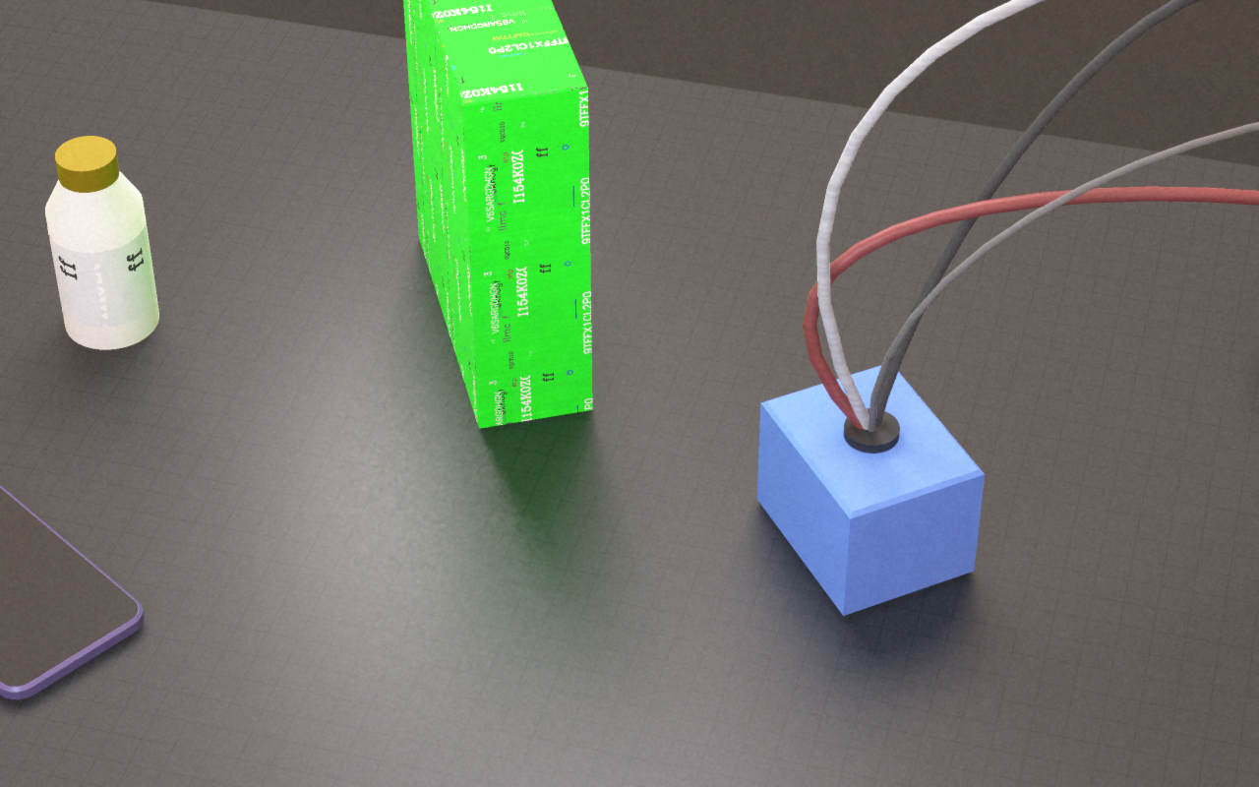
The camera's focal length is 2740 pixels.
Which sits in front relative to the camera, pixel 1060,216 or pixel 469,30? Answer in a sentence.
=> Pixel 469,30 is nearer.
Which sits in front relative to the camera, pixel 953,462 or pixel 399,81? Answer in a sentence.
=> Pixel 953,462 is nearer.
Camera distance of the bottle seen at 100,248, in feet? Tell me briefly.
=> 4 feet.
